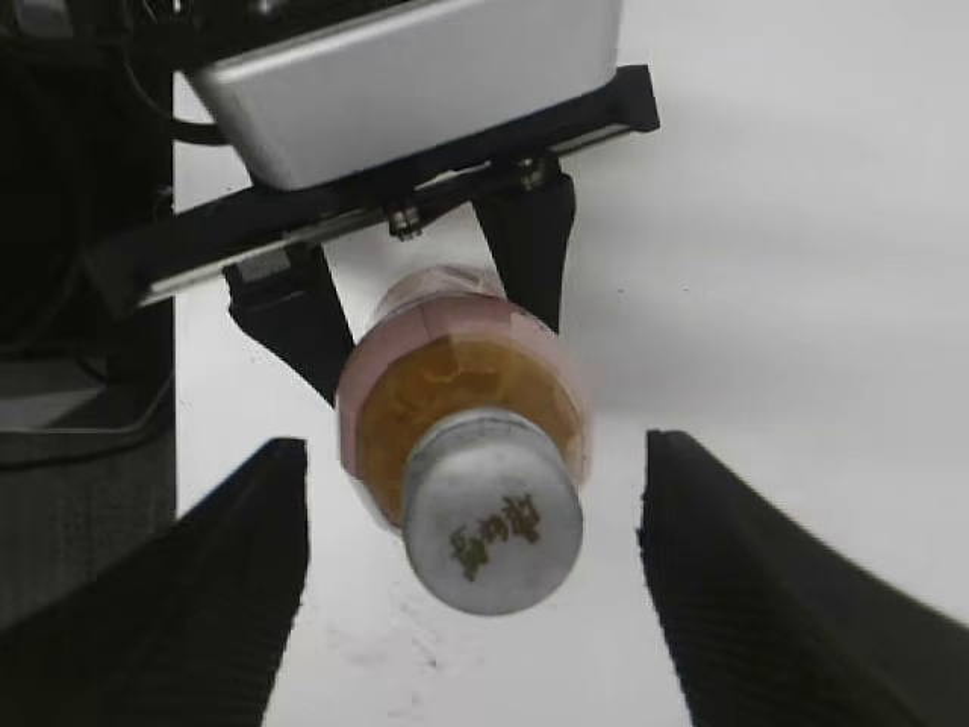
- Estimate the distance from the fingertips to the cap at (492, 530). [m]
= 0.008
